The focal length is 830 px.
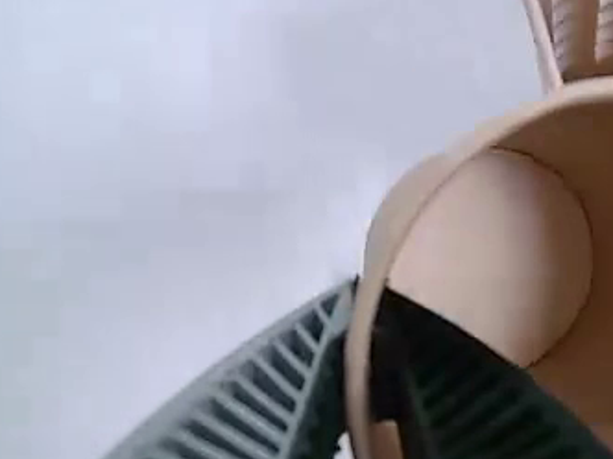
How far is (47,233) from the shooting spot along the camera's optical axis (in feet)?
1.234

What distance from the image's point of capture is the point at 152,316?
0.360m

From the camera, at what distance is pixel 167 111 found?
14.41 inches

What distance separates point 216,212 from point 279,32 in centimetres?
8.1

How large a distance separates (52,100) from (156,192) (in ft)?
0.213

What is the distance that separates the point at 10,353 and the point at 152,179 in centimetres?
9.3

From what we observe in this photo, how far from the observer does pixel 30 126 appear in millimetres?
383

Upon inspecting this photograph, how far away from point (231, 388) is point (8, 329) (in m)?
0.294

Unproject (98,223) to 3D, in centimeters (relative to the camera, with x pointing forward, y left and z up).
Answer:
(37.0, 8.7, 0.3)

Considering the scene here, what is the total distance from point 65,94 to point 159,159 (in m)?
0.054

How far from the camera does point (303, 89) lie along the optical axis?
35.0 centimetres

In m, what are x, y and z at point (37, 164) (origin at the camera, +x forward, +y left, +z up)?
(0.380, 0.115, 0.029)

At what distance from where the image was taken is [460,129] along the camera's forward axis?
0.330 m

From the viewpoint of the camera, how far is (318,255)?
1.124ft

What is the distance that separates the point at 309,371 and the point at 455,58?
9.73 inches

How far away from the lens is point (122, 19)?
0.375m

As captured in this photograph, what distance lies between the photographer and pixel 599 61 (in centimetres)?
27.1

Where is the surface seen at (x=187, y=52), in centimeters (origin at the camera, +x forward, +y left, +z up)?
(36.6, 5.1, 7.7)
